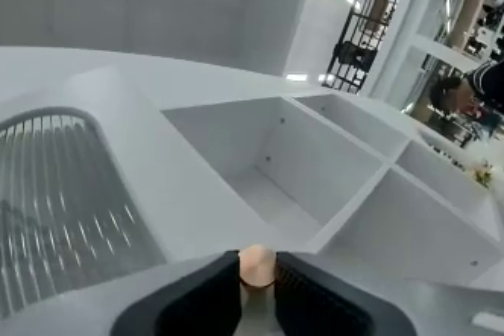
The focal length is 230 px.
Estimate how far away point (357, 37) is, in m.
4.410
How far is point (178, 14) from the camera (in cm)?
413.2
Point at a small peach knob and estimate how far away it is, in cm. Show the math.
Pixel: (255, 263)
Edges: (257, 245), (257, 288)
Apparent size = 288 − 245 = 43 px
Actual size ≈ 1.7 cm
Distance = focal length × actual size / apparent size = 230 × 1.7 / 43 = 9.1 cm
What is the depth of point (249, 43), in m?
5.372
